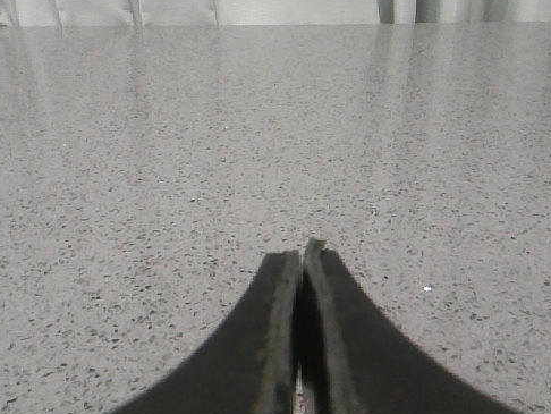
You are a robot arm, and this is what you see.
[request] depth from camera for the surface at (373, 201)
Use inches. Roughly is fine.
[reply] Roughly 12 inches.
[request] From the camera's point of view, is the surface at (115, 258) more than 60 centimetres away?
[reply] no
